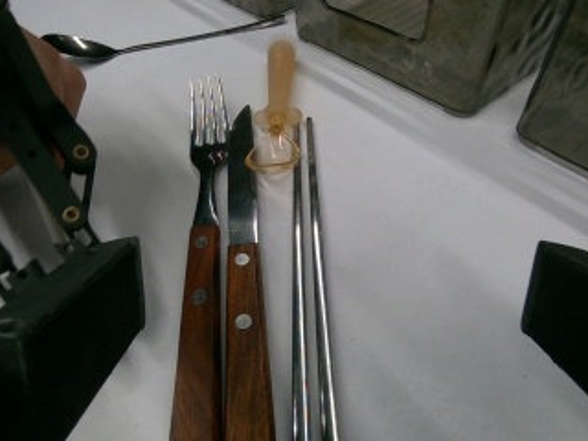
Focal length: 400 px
- camera depth of the surface at 471,186: 18.4 centimetres
- estimated 3D distance, the surface at 348,124 to the surface at 142,381: 16.2 centimetres
- true distance the surface at 85,50 to the surface at 379,21: 21.6 centimetres
- spatial distance the surface at 33,19 to the surface at 197,192: 31.2 centimetres
- depth reading for the surface at 85,50: 29.5 centimetres
- depth order the surface at 197,192 vs the surface at 33,19 - farther: The surface at 33,19
- the surface at 348,124 observed depth: 22.3 centimetres
- camera proximity the surface at 142,381 vs the surface at 379,21: The surface at 142,381
